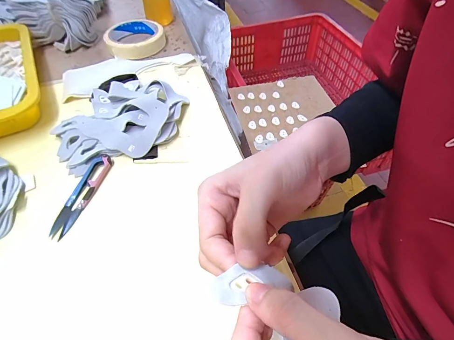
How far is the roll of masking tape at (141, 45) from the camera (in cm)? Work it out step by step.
Endpoints: (106, 46), (164, 31)
Actual size ≈ 10.3 cm
Apparent size = √((164 - 106)² + (46 - 31)²) = 60 px
Focal length ≈ 280 px
Depth = focal length × actual size / apparent size = 280 × 10.3 / 60 = 48.1 cm
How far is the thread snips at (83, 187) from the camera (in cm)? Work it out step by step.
Endpoints: (106, 155), (52, 239)
Actual size ≈ 10.4 cm
Apparent size = √((106 - 52)² + (239 - 155)²) = 100 px
Depth = focal length × actual size / apparent size = 280 × 10.4 / 100 = 29.1 cm
